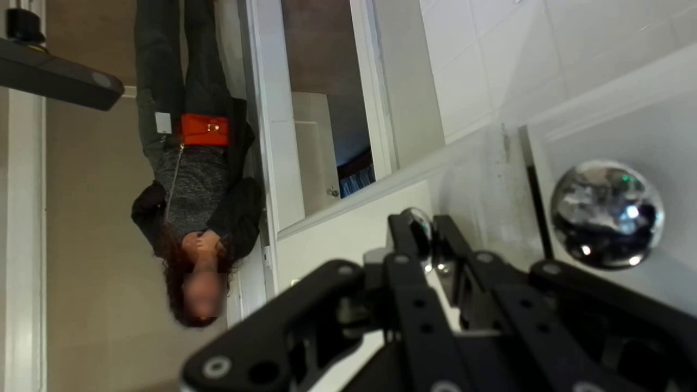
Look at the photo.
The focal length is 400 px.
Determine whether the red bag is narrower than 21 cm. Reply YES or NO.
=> YES
